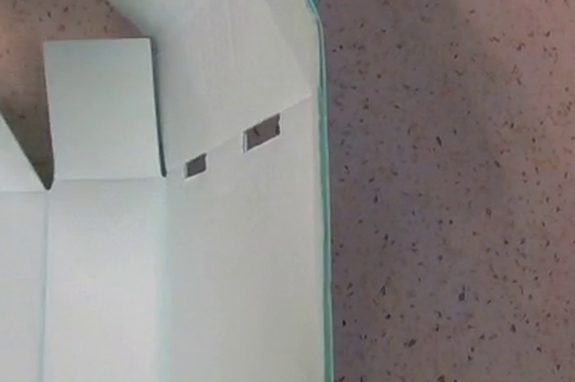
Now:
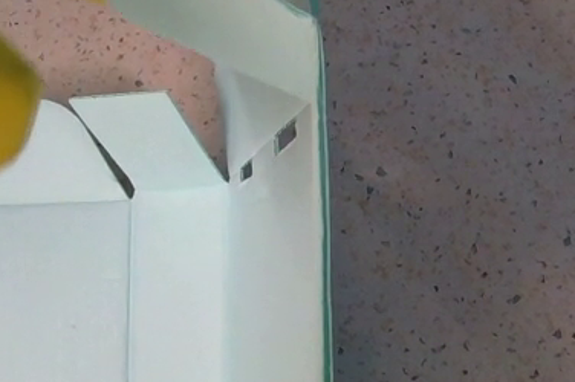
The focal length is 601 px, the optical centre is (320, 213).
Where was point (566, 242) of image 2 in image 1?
[460, 297]
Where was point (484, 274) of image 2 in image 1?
[387, 316]
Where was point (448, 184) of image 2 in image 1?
[369, 226]
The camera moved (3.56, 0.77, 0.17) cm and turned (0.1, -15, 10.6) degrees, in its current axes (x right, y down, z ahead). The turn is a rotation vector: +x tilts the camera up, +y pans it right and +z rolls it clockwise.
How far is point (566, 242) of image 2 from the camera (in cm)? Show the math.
Same point in image 1: (460, 297)
Lens distortion: small
With the camera's turn undone = (460, 297) rotated by (-0.1, 15, -10.6) degrees = (656, 261)
Parallax in x = 656 - 566 = 90 px
Pixels from centre = 656 - 320 = 336 px
Depth = (focal length * move right - pixels from centre * move ahead) / parallax = (601 * 3.56 - 336 * 0.17) / 90 = (2139.56 - 57.12) / 90 = 2082.44 / 90 = 23.1 cm
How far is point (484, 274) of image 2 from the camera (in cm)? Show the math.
Same point in image 1: (387, 316)
Lens distortion: small
With the camera's turn undone = (387, 316) rotated by (-0.1, 15, -10.6) degrees = (574, 294)
Parallax in x = 574 - 484 = 90 px
Pixels from centre = 574 - 320 = 254 px
Depth = (focal length * move right - pixels from centre * move ahead) / parallax = (601 * 3.56 - 254 * 0.17) / 90 = (2139.56 - 43.18) / 90 = 2096.38 / 90 = 23.3 cm
